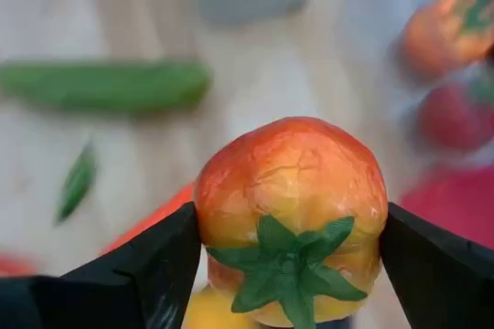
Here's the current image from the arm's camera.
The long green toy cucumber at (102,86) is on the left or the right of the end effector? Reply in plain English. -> Relative to the end effector, the long green toy cucumber at (102,86) falls on the left.
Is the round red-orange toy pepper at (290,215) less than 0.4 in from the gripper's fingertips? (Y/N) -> N
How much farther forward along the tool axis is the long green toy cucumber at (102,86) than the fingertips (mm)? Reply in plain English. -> Counting only the direction the gripper points, the long green toy cucumber at (102,86) is ahead of the jaw tips by 140 mm.
